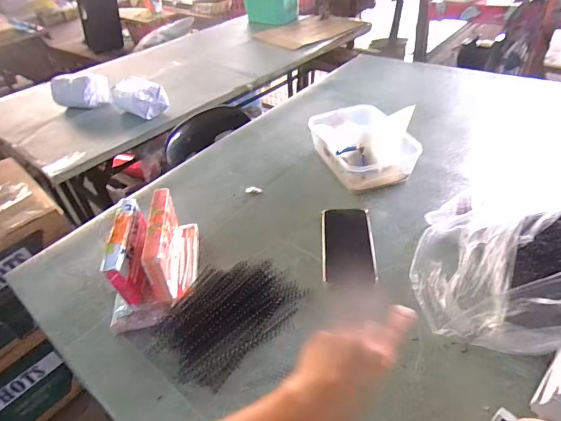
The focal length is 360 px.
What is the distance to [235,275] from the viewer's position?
55.0 cm

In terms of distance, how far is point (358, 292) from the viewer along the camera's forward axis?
522mm

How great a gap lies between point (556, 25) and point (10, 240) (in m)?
2.31

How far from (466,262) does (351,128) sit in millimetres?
414

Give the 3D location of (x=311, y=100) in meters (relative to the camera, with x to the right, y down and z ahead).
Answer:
(0.089, -0.319, 1.044)

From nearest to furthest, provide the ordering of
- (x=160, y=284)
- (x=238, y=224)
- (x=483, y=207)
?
1. (x=160, y=284)
2. (x=483, y=207)
3. (x=238, y=224)

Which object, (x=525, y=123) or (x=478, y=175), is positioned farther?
(x=525, y=123)

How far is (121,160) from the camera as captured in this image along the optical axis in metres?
1.75

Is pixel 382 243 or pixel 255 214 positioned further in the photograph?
pixel 255 214

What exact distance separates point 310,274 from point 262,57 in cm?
177.6

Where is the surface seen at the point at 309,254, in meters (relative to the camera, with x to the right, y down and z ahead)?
(0.048, 0.073, 0.592)

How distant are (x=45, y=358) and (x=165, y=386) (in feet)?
3.14

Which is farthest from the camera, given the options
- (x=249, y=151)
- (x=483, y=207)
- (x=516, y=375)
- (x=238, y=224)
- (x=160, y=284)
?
(x=249, y=151)

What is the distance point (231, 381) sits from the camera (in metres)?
0.45

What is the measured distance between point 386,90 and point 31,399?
1.51 metres

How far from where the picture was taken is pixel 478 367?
1.417 feet

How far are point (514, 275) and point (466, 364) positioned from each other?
0.14 m

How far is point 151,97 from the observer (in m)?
1.38

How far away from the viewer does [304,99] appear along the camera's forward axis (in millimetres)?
1054

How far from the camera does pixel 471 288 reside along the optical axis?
1.622ft

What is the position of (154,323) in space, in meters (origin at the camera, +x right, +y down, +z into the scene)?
(-0.177, 0.160, 0.507)

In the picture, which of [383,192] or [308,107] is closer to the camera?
[383,192]

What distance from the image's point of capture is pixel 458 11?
73.87 inches
